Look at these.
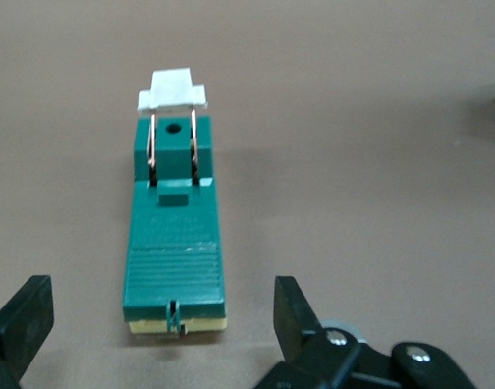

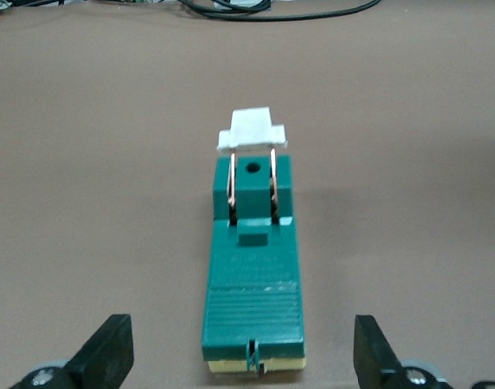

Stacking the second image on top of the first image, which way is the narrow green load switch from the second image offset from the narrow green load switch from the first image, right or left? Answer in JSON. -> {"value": "right"}
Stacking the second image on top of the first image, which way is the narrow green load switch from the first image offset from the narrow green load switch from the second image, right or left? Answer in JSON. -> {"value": "left"}
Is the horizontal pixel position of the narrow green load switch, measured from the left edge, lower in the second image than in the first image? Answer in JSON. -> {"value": "no"}
